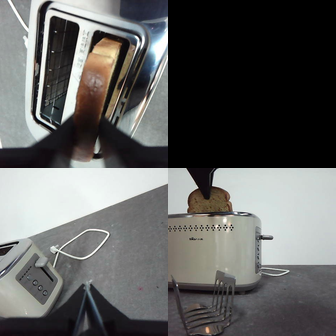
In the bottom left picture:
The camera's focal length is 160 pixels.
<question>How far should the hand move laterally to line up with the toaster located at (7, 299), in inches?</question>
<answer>Approximately 7.2 inches to the left.</answer>
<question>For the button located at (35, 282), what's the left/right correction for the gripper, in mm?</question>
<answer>129 millimeters to the left, roughly.</answer>
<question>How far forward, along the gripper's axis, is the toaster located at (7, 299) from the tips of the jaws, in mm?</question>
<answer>Something like 191 millimeters.</answer>
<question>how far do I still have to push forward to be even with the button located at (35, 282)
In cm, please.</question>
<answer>Still 22.8 centimeters.</answer>
